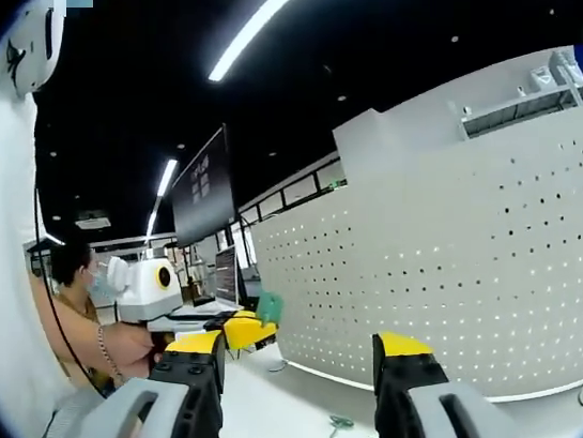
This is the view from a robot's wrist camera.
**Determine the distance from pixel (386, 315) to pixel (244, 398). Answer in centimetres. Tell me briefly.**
Pixel (386, 315) and pixel (244, 398) sit about 34.7 cm from each other.

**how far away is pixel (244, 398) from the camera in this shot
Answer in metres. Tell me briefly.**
Pixel (244, 398) lies at roughly 0.361 m from the camera.

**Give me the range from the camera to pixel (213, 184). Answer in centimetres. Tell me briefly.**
Pixel (213, 184) is at a depth of 78.2 cm.

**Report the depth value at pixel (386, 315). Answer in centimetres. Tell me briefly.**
From the lens, pixel (386, 315) is about 29.9 cm away.

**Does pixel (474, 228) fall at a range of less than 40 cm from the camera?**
yes

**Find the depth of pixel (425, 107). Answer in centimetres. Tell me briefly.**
Pixel (425, 107) appears at a camera distance of 219.2 cm.

